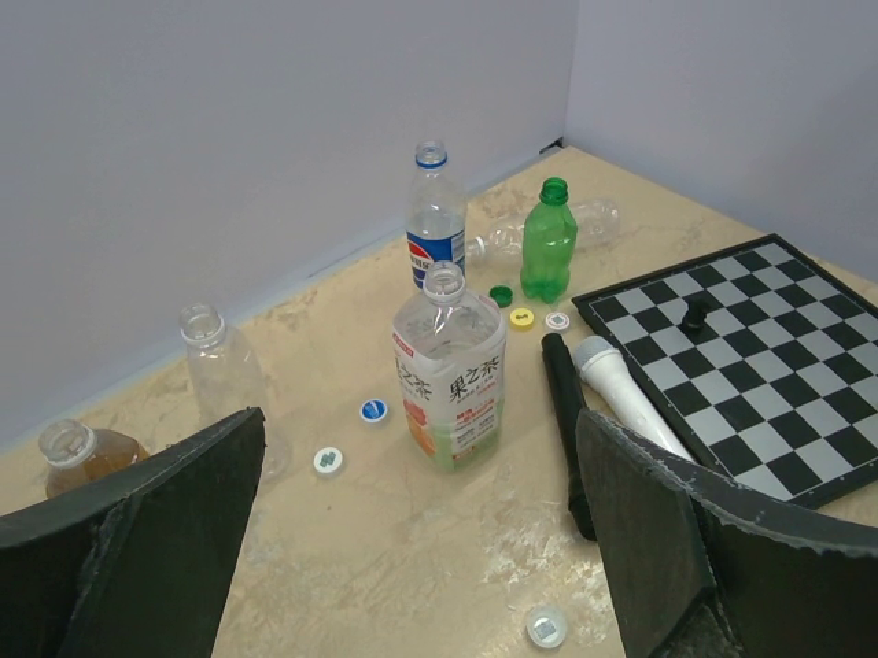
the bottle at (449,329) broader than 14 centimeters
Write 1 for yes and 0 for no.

0

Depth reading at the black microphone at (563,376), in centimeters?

About 55.7 centimeters

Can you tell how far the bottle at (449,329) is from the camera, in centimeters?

About 40.4 centimeters

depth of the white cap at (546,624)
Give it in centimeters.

About 42.8 centimeters

